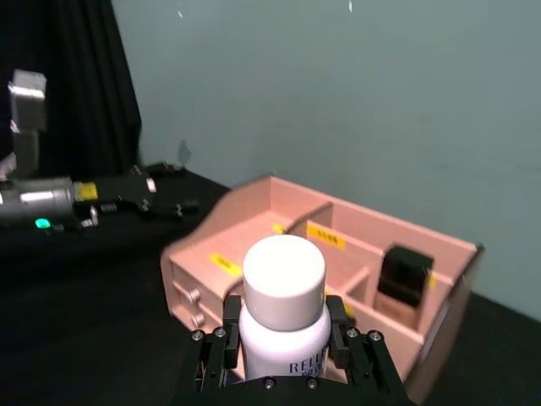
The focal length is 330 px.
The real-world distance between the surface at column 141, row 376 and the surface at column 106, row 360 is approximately 5 cm.
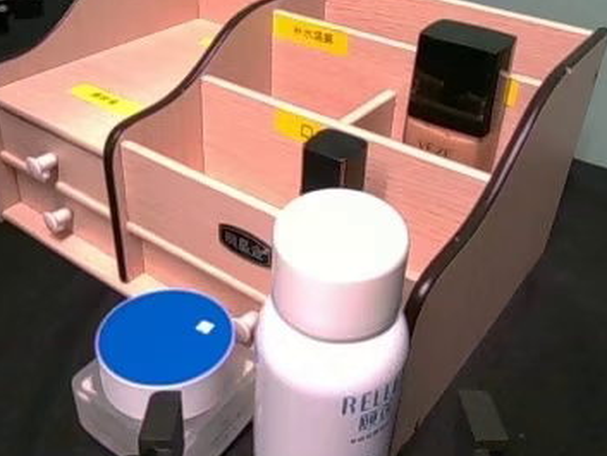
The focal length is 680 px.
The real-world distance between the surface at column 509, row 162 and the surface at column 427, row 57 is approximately 6 cm.
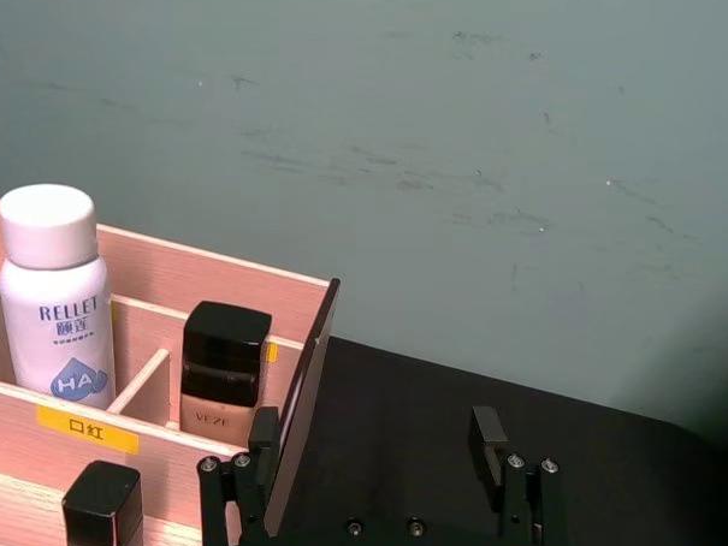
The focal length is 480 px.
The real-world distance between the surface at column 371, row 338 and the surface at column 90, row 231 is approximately 32 cm.
